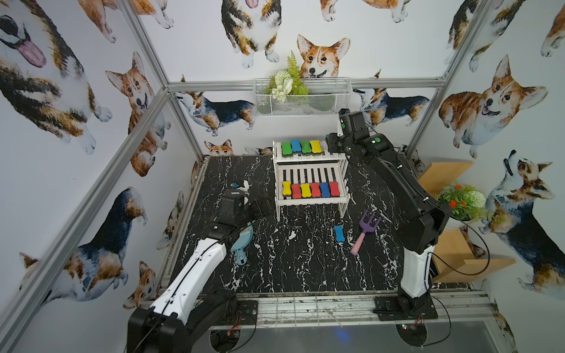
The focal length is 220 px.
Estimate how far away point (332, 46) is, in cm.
85.9
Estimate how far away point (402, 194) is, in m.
0.537
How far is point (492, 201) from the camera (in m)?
0.764
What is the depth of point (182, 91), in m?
0.976
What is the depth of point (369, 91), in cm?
100.2
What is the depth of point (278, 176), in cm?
96.8
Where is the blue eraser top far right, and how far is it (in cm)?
(340, 237), 91.4 cm
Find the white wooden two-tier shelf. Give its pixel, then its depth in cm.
(303, 176), 97.9 cm
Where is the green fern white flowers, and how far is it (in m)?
(283, 82), 0.814 m
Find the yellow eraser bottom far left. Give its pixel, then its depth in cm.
(286, 185), 93.1 cm
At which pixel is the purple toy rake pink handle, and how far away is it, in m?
(370, 226), 0.959 m
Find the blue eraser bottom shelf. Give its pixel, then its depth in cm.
(325, 192), 89.6 cm
